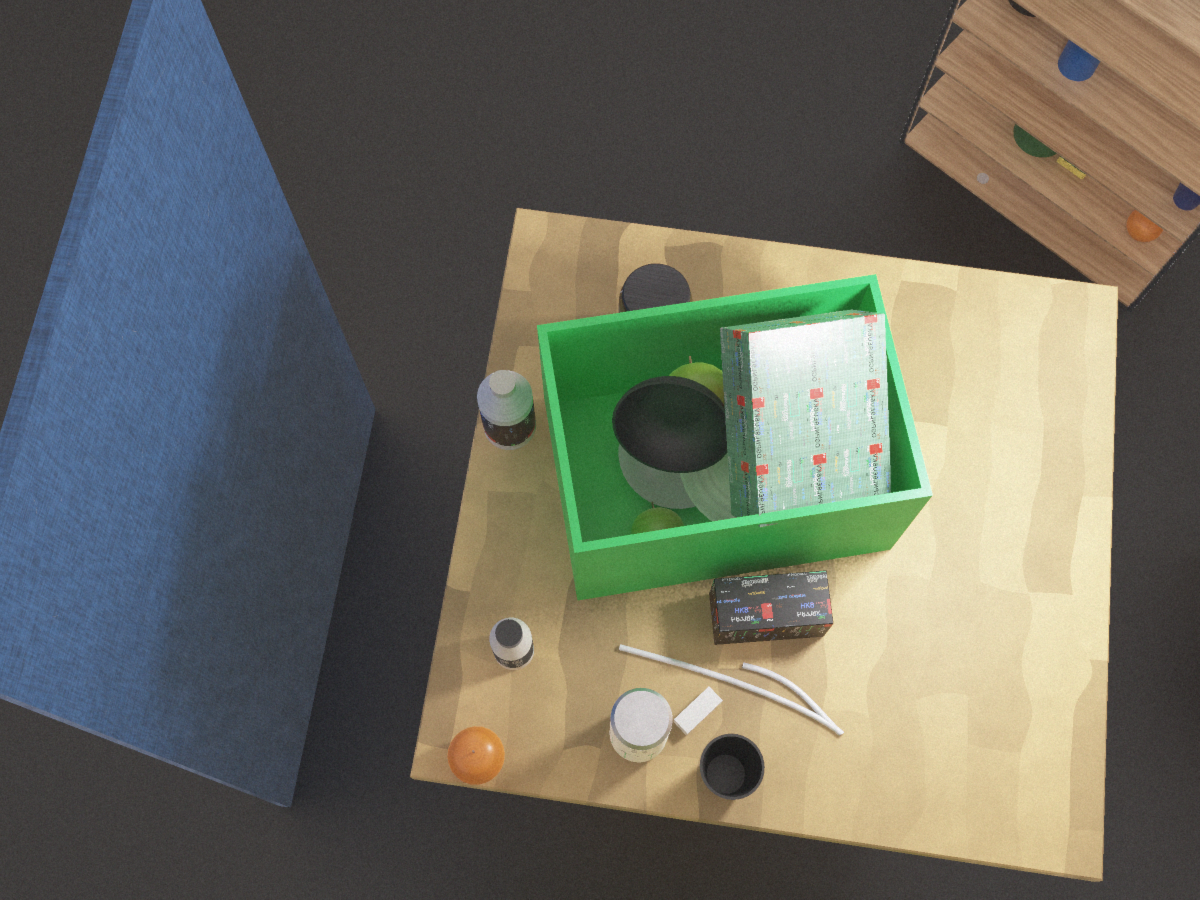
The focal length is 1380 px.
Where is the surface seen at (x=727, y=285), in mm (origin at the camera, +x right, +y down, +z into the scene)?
(163, -210, 1771)

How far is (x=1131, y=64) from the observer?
2.288 metres

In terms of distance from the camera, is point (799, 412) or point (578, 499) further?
point (578, 499)

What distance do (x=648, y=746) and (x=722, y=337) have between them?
438 mm

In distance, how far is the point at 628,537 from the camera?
1.433 metres

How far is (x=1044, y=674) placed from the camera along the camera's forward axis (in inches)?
63.32

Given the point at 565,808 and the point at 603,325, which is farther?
the point at 565,808

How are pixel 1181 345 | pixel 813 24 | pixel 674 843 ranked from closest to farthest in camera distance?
pixel 674 843, pixel 1181 345, pixel 813 24

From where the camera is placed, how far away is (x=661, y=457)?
61.33 inches

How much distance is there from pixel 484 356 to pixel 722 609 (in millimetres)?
1261

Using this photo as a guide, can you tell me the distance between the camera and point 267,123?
9.447 ft

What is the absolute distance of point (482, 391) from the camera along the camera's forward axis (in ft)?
5.264

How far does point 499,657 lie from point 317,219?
150.8 centimetres

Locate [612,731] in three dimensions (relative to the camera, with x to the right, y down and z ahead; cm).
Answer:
(1.3, 30.1, 148.1)

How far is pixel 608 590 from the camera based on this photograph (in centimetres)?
161.3

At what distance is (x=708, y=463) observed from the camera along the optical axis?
153.5 cm

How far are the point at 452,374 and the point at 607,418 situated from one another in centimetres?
103.8
